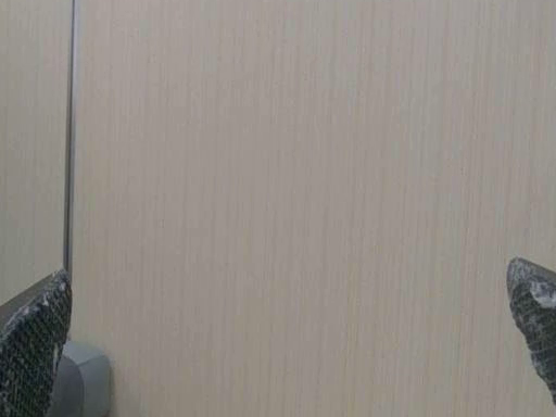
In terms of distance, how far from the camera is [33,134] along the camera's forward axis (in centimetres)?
113.5

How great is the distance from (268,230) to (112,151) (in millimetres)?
364

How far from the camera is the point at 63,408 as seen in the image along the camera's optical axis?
0.921m

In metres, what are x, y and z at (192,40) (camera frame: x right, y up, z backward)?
(-0.164, 0.239, -1.032)

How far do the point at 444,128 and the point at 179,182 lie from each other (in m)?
0.493

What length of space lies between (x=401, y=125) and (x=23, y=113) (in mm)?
794

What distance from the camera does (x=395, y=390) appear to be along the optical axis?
911 mm

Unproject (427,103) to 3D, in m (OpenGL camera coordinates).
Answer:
(0.245, 0.127, -0.902)

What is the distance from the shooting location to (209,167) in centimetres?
102.6

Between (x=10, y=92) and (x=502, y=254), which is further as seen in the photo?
(x=10, y=92)

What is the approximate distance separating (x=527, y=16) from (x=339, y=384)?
539 millimetres

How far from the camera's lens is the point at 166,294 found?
1054 millimetres

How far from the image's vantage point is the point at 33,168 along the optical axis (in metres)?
1.141

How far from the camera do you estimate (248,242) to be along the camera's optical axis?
0.999m

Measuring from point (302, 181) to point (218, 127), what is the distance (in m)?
0.184

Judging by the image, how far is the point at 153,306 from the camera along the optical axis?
1064 millimetres

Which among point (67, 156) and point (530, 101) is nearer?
point (530, 101)

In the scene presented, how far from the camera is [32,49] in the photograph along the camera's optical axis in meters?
1.113

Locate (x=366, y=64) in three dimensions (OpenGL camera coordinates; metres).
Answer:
(0.150, 0.182, -0.935)

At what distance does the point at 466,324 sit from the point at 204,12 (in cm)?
62.9
